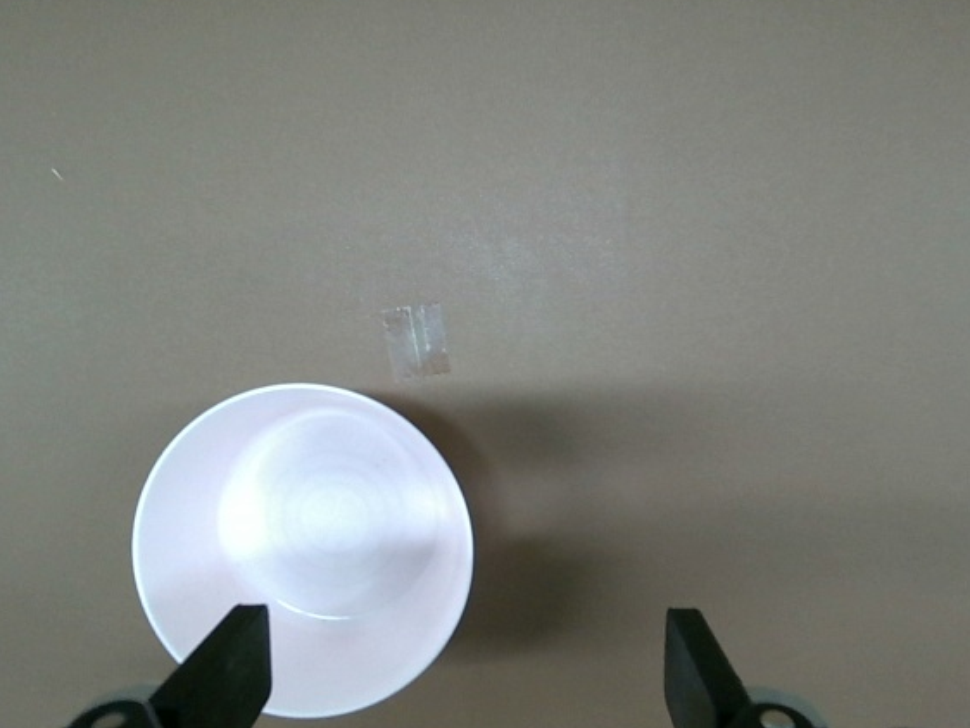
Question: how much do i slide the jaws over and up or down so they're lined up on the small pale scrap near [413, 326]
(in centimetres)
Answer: 3.1cm left, 6.9cm up

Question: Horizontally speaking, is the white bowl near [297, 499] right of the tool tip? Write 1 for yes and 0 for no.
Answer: 0

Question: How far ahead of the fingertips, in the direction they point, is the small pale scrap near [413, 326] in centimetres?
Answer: 11.7cm

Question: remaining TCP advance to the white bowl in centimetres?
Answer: 11.1cm

